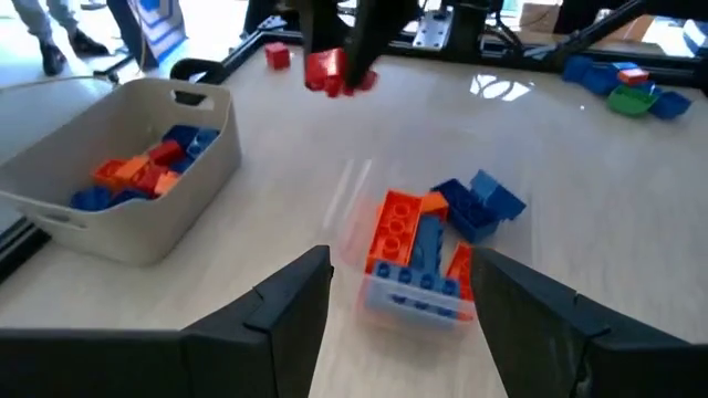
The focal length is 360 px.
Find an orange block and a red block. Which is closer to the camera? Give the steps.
Orange block: at (396, 222), depth ≈ 29.0 cm
Red block: at (168, 154), depth ≈ 39.0 cm
Compare the depths: 29.0 < 39.0
Closer to the camera: orange block
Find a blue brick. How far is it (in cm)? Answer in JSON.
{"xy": [500, 200], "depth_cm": 31.2}
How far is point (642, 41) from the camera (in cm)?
62.8
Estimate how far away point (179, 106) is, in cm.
42.0
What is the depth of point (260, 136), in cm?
46.6
